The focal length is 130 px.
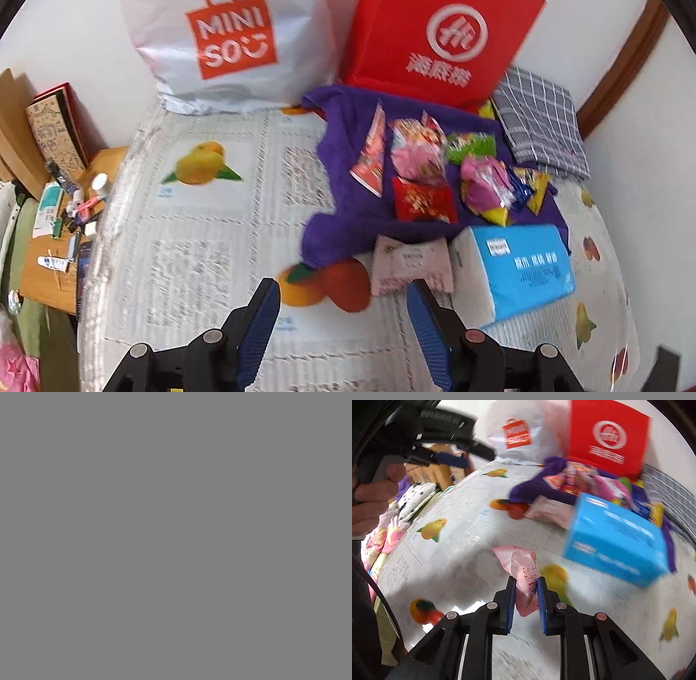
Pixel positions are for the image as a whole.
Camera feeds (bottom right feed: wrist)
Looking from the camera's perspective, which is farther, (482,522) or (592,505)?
(482,522)

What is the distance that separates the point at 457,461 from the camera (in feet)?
0.48

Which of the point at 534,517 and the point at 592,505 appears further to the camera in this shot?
the point at 534,517

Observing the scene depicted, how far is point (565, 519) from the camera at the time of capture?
0.20 metres

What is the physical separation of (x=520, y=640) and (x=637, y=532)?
19.3 centimetres

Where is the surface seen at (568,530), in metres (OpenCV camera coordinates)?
(0.068, -0.026, 0.208)

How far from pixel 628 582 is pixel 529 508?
214mm

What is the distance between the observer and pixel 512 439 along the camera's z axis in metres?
0.31

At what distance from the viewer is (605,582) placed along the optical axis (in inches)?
6.04

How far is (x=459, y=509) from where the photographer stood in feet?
0.85

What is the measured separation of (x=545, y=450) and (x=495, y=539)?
32.0 centimetres

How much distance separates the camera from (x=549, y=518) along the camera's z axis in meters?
0.21

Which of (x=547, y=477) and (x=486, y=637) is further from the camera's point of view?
(x=547, y=477)

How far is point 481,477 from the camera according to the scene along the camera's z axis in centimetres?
34.0

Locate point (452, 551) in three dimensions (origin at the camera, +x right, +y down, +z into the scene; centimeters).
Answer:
(-12.2, 0.8, 19.2)

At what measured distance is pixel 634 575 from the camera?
0.449ft

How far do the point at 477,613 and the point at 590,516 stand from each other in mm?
151
